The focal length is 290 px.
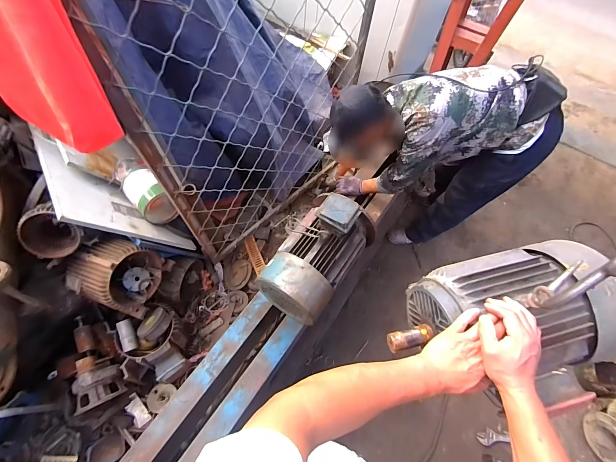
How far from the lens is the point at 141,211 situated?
1185mm

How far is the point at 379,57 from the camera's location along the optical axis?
2062 mm

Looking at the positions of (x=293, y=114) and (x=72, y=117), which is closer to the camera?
(x=72, y=117)

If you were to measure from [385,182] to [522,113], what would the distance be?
512mm

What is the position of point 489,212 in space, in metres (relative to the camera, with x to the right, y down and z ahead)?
(1.144, -0.115, 1.857)

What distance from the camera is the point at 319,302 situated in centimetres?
95.0

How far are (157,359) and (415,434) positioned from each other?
3.789ft

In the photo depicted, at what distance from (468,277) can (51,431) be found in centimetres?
157.7

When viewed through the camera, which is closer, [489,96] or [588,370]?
[489,96]

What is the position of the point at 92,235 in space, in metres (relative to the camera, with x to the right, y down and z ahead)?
(-0.792, 0.017, 1.083)

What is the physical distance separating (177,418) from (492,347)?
0.95 meters

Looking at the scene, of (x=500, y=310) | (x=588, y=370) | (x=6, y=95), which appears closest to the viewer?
(x=500, y=310)

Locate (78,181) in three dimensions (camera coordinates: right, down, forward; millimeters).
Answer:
(-910, -195, 1166)

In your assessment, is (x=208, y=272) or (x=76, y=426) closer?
(x=76, y=426)

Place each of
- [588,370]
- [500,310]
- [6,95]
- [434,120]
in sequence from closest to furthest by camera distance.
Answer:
[500,310], [6,95], [434,120], [588,370]

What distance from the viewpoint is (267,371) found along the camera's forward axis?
102.7cm

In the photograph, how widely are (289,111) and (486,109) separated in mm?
882

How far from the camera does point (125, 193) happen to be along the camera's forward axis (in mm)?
1267

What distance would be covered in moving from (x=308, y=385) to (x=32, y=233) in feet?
3.73

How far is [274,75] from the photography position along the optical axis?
54.06 inches

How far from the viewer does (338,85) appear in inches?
49.86

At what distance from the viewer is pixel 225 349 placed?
41.56 inches

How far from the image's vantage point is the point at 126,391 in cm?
120.3
